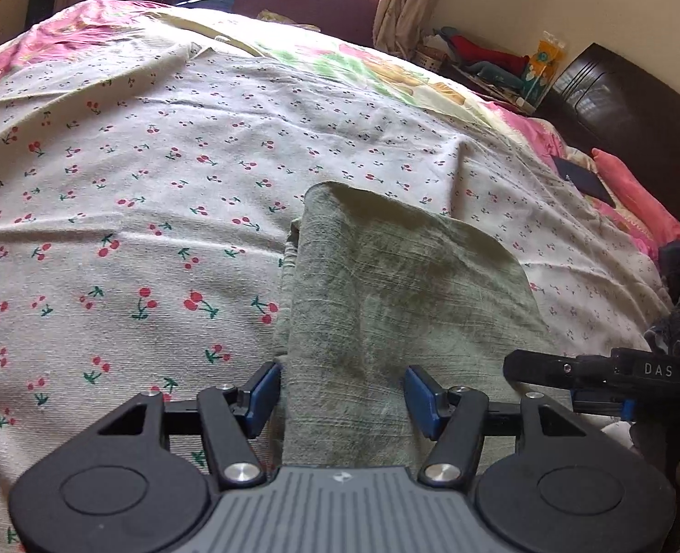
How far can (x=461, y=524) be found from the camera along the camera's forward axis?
44 millimetres

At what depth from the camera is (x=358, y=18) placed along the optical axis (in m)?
1.566

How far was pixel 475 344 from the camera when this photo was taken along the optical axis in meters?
0.174

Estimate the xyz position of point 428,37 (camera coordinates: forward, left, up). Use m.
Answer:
(1.664, -0.532, 1.462)

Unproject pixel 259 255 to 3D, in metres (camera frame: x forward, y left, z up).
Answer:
(0.203, 0.049, 0.013)

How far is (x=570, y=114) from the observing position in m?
1.119

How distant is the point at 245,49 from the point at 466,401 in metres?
0.603

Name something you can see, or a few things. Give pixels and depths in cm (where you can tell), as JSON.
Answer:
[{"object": "cherry-print cotton sheet", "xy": [155, 165], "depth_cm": 22.3}, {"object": "pink floral quilt", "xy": [54, 28]}]

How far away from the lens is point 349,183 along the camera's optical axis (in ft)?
0.980

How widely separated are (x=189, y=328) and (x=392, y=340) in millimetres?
98

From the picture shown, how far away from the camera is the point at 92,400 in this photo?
0.109 m

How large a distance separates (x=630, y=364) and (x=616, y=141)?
1331 mm

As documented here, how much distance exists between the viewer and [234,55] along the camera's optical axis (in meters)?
0.423

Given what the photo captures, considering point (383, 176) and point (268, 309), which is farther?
point (383, 176)

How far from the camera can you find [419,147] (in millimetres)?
410

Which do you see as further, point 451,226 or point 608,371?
point 451,226

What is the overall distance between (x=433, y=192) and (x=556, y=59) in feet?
5.563

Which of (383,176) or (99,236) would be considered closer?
(99,236)
